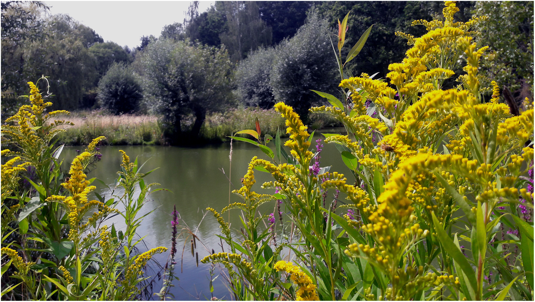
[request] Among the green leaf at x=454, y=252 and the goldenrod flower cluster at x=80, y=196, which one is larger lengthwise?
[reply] The goldenrod flower cluster comes out bigger.
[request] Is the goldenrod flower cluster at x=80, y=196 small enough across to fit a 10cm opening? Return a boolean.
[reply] False
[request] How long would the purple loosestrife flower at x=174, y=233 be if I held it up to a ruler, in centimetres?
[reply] It measures roughly 14.5cm.
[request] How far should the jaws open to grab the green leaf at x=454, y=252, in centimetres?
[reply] 1.7cm, roughly.
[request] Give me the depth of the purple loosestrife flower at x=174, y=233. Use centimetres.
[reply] I'd say 95.1cm.
